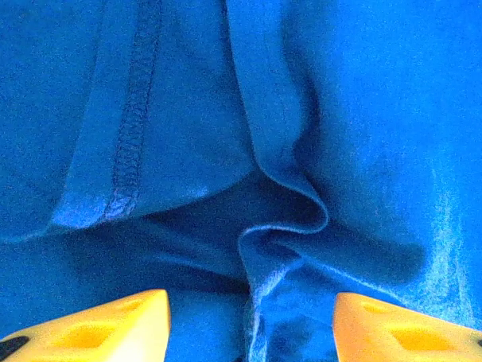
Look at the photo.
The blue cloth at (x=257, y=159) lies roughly 2 inches from the fingertips.
